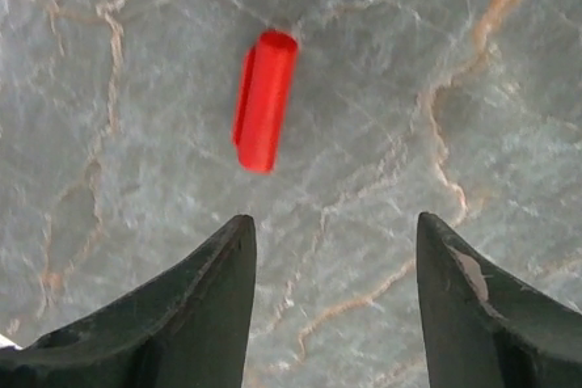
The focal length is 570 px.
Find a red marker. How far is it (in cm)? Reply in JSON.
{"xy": [269, 62], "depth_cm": 15.4}
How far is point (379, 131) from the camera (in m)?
0.17
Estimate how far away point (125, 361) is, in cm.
6.0
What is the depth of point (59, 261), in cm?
21.9
